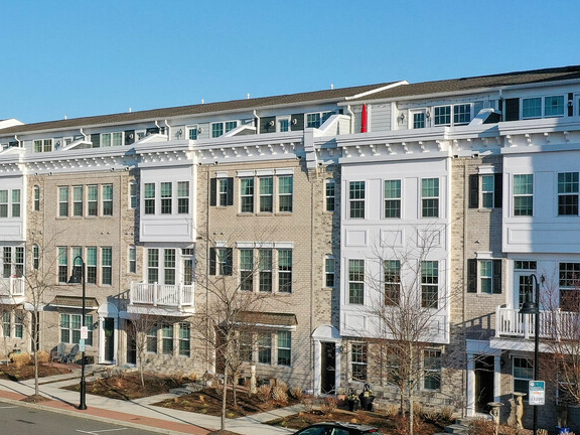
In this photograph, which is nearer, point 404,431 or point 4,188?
point 404,431

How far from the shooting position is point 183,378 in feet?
140

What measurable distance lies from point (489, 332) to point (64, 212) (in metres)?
24.8

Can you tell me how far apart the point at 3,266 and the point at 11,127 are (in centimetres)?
1235

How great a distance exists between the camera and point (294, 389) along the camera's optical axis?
3945 centimetres

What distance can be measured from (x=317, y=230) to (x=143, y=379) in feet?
34.8

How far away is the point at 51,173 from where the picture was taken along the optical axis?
49847 millimetres

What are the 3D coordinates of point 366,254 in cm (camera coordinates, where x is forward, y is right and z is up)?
(3773, 307, -149)

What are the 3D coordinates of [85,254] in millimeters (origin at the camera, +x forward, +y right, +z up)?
(48269, -10785, -1934)

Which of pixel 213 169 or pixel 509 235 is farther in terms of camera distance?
pixel 213 169

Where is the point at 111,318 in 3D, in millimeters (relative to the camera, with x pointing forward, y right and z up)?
(46830, -9119, -5163)

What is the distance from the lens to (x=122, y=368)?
45.6m

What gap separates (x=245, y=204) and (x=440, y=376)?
12.0 meters

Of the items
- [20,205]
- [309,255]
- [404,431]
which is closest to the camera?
[404,431]

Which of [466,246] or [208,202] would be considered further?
[208,202]

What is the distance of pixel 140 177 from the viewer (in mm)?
45597

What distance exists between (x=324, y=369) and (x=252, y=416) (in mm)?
4614

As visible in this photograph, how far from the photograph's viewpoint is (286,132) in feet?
133

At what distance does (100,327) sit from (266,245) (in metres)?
11.6

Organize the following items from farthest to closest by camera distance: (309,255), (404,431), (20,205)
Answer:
(20,205), (309,255), (404,431)

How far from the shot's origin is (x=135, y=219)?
46.1m

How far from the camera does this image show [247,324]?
3930 cm

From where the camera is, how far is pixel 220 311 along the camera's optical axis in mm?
38683
